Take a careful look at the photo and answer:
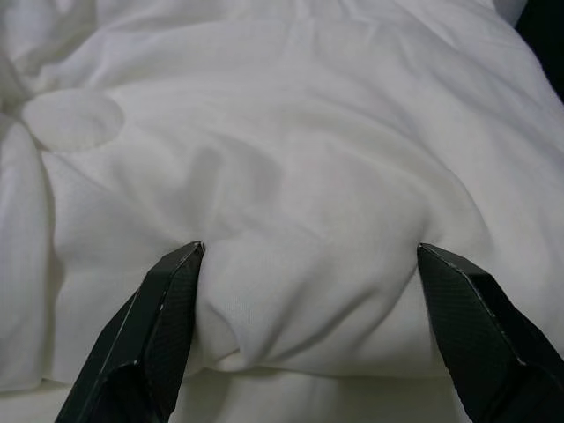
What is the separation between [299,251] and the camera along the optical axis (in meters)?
0.09

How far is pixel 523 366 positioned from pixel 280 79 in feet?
0.38

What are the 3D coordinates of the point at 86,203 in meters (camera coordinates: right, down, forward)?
(-0.052, -0.001, 0.098)

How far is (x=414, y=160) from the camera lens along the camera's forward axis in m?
0.12

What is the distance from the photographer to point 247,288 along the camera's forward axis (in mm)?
91

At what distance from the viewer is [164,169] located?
10.9cm

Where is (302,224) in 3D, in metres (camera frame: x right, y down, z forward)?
(0.007, 0.005, 0.100)

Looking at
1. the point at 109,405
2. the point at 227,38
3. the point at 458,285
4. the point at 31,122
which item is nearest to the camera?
the point at 109,405

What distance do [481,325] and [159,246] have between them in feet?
0.28

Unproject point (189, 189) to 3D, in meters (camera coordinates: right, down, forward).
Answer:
(-0.027, -0.005, 0.107)

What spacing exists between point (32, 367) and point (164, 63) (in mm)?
108

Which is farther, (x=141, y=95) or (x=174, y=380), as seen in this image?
(x=141, y=95)

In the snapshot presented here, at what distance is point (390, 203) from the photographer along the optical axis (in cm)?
10.6

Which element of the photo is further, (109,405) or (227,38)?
(227,38)

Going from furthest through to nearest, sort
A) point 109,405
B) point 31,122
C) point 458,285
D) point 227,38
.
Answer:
1. point 227,38
2. point 31,122
3. point 458,285
4. point 109,405

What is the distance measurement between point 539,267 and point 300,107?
90mm

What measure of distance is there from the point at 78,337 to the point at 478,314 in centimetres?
9.9

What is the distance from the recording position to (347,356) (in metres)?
0.10

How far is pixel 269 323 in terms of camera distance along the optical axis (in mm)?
90

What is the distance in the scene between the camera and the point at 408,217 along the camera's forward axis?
4.20 inches

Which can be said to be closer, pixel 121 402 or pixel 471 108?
pixel 121 402

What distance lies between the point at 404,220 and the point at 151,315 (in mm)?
73

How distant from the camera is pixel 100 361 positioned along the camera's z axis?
0.07 meters
